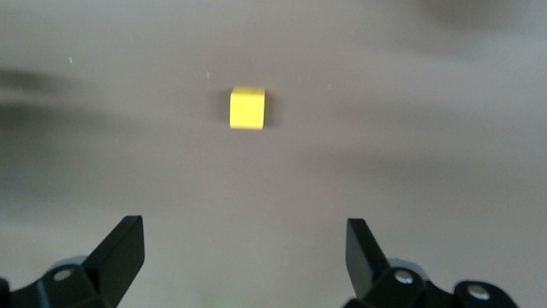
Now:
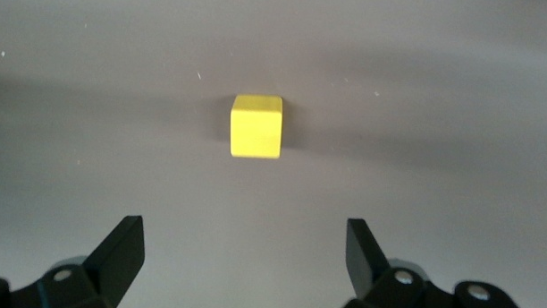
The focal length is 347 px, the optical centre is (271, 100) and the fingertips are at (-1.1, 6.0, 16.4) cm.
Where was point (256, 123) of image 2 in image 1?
[247, 104]
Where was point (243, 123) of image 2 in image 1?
[239, 103]
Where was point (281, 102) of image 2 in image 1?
[265, 92]
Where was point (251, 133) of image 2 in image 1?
[244, 111]
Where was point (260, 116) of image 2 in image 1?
[250, 99]
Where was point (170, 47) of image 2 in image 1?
[188, 55]
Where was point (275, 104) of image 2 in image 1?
[260, 91]
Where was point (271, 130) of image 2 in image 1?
[257, 108]
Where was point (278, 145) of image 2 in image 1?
[262, 119]
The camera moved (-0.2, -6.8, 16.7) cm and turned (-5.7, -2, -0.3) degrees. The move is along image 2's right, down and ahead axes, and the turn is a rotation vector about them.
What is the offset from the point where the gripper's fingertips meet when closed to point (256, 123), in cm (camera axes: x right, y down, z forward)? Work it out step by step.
Same point in image 1: (247, 104)
Lens distortion: small
With the camera's turn undone = (247, 104) rotated by (5.7, 2, 0.3) degrees = (259, 69)
Parallax in y = 69 - 123 = -54 px
Pixels from centre = 69 - 100 = -31 px
Depth = (focal length · move down - pixels from centre · move ahead) / parallax = (347 · (-6.8) - (-31) · 16.7) / (-54) = (-2359.6 - (-517.7)) / (-54) = -1841.9 / (-54) = 34.1 cm
Right of the camera = (x - centre x) · depth / focal length = (256 - 271) · 34.1 / 347 = -1.5 cm
Down from the camera = (y - centre y) · depth / focal length = (123 - 100) · 34.1 / 347 = 2.3 cm
From the fingertips = (right, down, depth) - fingertips = (-1.5, 2.3, 34.1) - (-1.1, 6.0, 16.4) = (-0.4, -3.7, 17.7) cm
Between the fingers? no
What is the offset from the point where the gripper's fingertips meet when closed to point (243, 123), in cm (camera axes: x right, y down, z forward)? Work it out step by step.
Same point in image 1: (239, 103)
Lens distortion: small
With the camera's turn undone = (239, 103) rotated by (5.7, 2, 0.3) degrees = (251, 68)
Parallax in y = 68 - 123 = -55 px
Pixels from centre = 68 - 100 = -32 px
Depth = (focal length · move down - pixels from centre · move ahead) / parallax = (347 · (-6.8) - (-32) · 16.7) / (-55) = (-2359.6 - (-534.4)) / (-55) = -1825.2 / (-55) = 33.2 cm
Right of the camera = (x - centre x) · depth / focal length = (243 - 271) · 33.2 / 347 = -2.7 cm
Down from the camera = (y - centre y) · depth / focal length = (123 - 100) · 33.2 / 347 = 2.2 cm
From the fingertips = (right, down, depth) - fingertips = (-2.7, 2.2, 33.2) - (-1.1, 6.0, 16.4) = (-1.6, -3.8, 16.8) cm
Between the fingers? no
